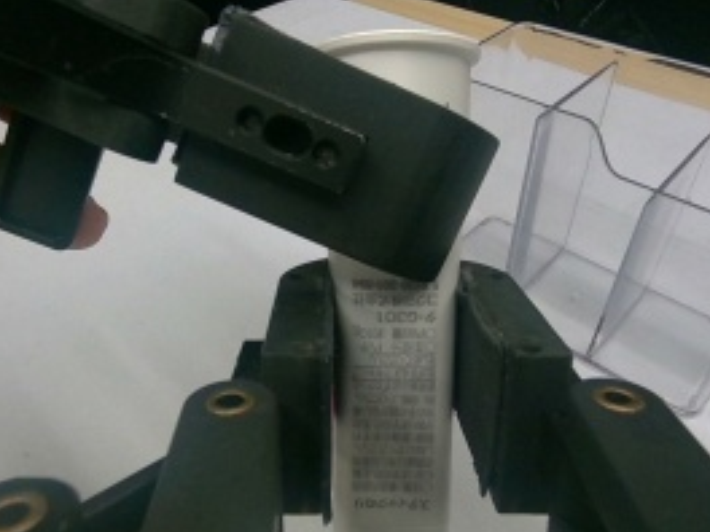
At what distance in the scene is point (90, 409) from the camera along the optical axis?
228mm

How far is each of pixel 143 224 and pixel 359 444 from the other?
0.260 meters

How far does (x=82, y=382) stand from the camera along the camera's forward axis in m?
0.237

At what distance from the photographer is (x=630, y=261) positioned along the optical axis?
197 mm

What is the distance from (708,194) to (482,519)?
14.9 centimetres

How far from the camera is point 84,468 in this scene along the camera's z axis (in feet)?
0.685

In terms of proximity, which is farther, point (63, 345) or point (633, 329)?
point (63, 345)

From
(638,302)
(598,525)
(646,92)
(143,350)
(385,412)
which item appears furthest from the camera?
(143,350)

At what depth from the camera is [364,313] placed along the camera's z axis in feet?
0.281

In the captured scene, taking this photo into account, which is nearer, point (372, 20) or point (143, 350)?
point (143, 350)

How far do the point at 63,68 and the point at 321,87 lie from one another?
0.100 feet

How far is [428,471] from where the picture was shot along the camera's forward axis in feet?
0.291

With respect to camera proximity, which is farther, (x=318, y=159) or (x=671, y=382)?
(x=671, y=382)

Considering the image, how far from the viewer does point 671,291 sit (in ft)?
0.631

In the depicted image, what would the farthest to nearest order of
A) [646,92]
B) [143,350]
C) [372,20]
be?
[372,20] → [143,350] → [646,92]

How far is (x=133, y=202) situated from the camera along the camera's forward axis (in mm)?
330

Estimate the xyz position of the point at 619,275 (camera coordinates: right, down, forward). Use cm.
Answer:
(9.1, 0.3, 20.3)

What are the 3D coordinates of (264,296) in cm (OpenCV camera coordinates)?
(-4.2, 1.5, 27.2)

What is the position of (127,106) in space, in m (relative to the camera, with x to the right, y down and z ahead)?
(-0.027, -0.019, 0.070)

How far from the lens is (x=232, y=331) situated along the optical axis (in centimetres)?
25.6

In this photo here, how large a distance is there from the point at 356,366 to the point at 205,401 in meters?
0.026

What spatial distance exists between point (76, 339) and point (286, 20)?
1.252 ft
